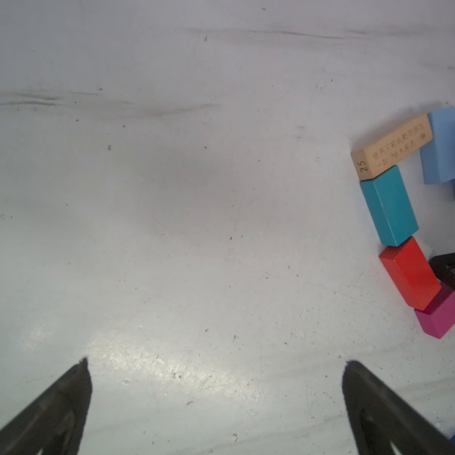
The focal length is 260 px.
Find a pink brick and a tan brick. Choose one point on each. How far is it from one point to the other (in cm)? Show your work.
Pink brick: at (442, 311), depth ≈ 23.6 cm
Tan brick: at (393, 148), depth ≈ 21.3 cm
Difference across the image ≈ 14.9 cm
Depth difference = 23.6 - 21.3 = 2.3 cm
Total distance = sqrt(difference across the image^2 + depth difference^2) = sqrt(14.9^2 + 2.3^2) = 15.1 cm
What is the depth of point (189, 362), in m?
0.191
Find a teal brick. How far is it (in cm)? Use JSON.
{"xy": [389, 205], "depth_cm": 21.5}
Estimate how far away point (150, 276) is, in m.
0.179
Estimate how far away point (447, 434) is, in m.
0.278
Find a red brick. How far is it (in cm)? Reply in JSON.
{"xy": [411, 272], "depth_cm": 22.3}
